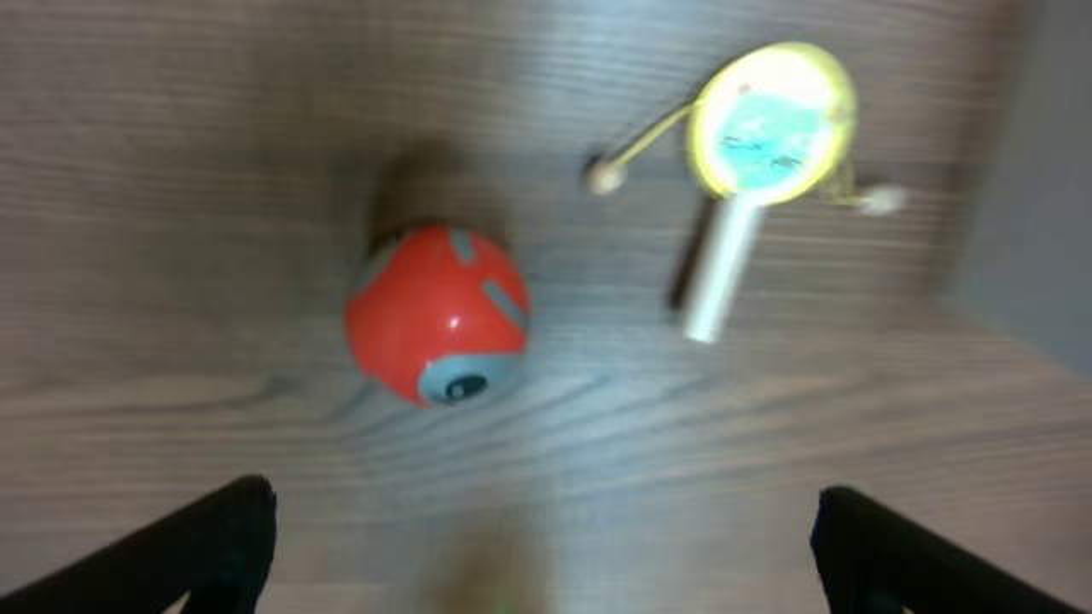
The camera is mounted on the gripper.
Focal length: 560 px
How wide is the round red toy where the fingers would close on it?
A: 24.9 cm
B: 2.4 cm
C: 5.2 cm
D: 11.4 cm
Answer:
C
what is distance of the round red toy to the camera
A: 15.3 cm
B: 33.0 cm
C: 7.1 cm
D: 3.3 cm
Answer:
A
